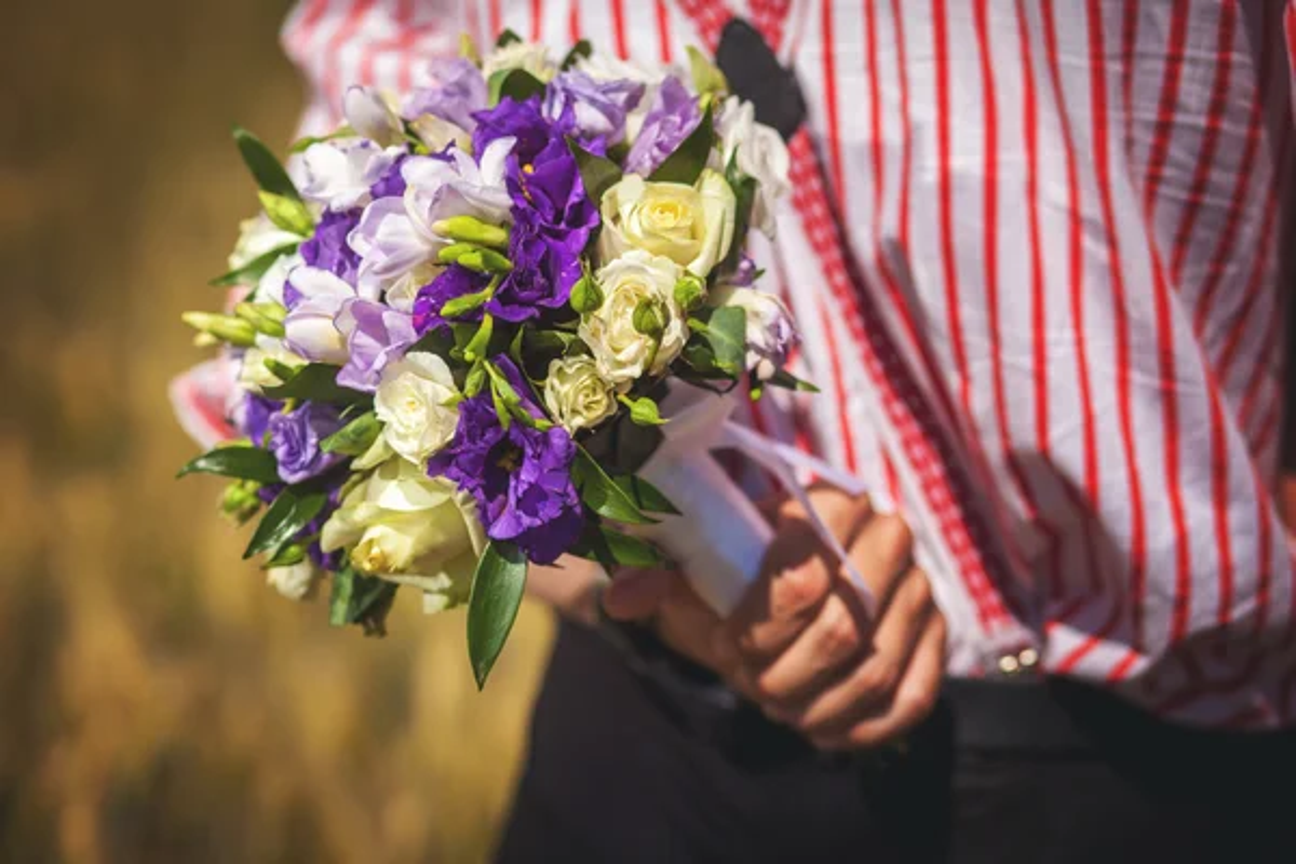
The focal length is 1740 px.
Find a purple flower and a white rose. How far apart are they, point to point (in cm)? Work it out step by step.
Purple flower: pixel (515, 474), depth: about 64.5 cm
White rose: pixel (411, 532), depth: about 66.4 cm
Difference in the image plane: about 4.7 cm
Depth difference = 66.4 - 64.5 = 1.9 cm
Total distance = sqrt(difference in the image plane^2 + depth difference^2) = sqrt(4.7^2 + 1.9^2) = 5.1 cm
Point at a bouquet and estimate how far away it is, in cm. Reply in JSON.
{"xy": [497, 340], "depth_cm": 65.7}
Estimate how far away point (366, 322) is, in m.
0.657
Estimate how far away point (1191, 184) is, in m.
0.794
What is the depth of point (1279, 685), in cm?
89.2
